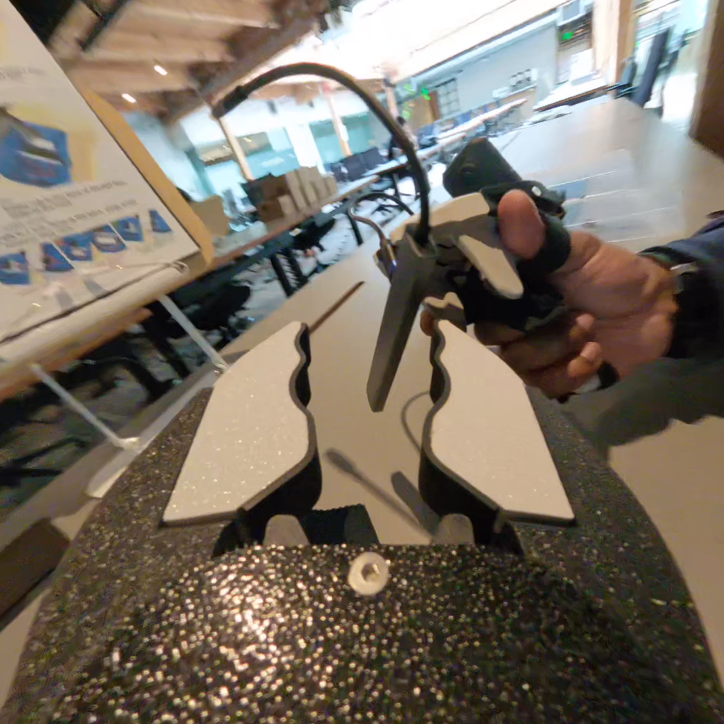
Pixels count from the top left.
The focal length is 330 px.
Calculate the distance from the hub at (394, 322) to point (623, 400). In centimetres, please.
Approx. 20.0 centimetres
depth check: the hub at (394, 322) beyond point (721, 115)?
No
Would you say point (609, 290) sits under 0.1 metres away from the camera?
No
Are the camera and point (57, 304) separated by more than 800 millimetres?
No
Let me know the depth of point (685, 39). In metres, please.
Approx. 3.178 metres
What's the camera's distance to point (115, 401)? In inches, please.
Approx. 102.9 inches
